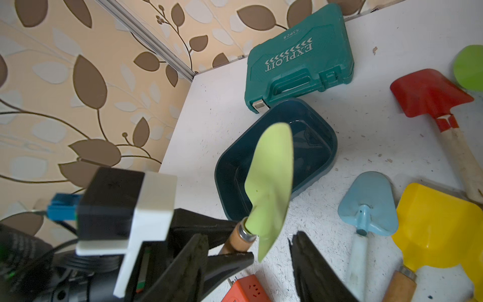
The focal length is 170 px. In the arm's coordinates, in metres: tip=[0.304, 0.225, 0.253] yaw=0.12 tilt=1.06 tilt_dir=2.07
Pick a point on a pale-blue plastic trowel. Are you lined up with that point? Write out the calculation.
Pale-blue plastic trowel: at (365, 204)
Where the gripper would land if lowered vertically: (272, 243)
Offset right in the image ≈ 0.063 m
Offset up in the image ≈ 0.048 m
Image right, in the arm's axes = (cos(yaw), sin(yaw)) = (cos(0.12), sin(0.12)) = (0.993, 0.120)
Image up, in the arm's axes = (-sin(yaw), cos(yaw)) = (-0.120, 0.993)
Move = offset right × image right + offset up × image up = 0.063 × (0.993, 0.120) + 0.048 × (-0.120, 0.993) = (0.057, 0.055) m
Goal = tip + move = (0.304, 0.225) + (0.057, 0.055) = (0.361, 0.280) m
Distance to move = √(0.057² + 0.055²) = 0.079 m
Lined up (within 0.02 m)? 0.079 ≥ 0.02, so no
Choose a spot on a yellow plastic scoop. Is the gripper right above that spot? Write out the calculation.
Yellow plastic scoop: at (439, 227)
Where the gripper would land if lowered vertically: (272, 243)
Offset right in the image ≈ 0.131 m
Offset up in the image ≈ 0.016 m
Image right, in the arm's axes = (cos(yaw), sin(yaw)) = (cos(0.12), sin(0.12)) = (0.993, 0.120)
Image up, in the arm's axes = (-sin(yaw), cos(yaw)) = (-0.120, 0.993)
Move = offset right × image right + offset up × image up = 0.131 × (0.993, 0.120) + 0.016 × (-0.120, 0.993) = (0.128, 0.032) m
Goal = tip + move = (0.304, 0.225) + (0.128, 0.032) = (0.432, 0.257) m
Distance to move = √(0.128² + 0.032²) = 0.132 m
Lined up (within 0.02 m)? 0.132 ≥ 0.02, so no
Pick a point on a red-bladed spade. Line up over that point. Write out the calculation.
Red-bladed spade: at (431, 94)
Where the gripper would land if lowered vertically: (272, 243)
Offset right in the image ≈ 0.180 m
Offset up in the image ≈ 0.180 m
Image right, in the arm's axes = (cos(yaw), sin(yaw)) = (cos(0.12), sin(0.12)) = (0.993, 0.120)
Image up, in the arm's axes = (-sin(yaw), cos(yaw)) = (-0.120, 0.993)
Move = offset right × image right + offset up × image up = 0.180 × (0.993, 0.120) + 0.180 × (-0.120, 0.993) = (0.157, 0.200) m
Goal = tip + move = (0.304, 0.225) + (0.157, 0.200) = (0.461, 0.425) m
Distance to move = √(0.157² + 0.200²) = 0.254 m
Lined up before the move (within 0.02 m)? 0.254 ≥ 0.02, so no
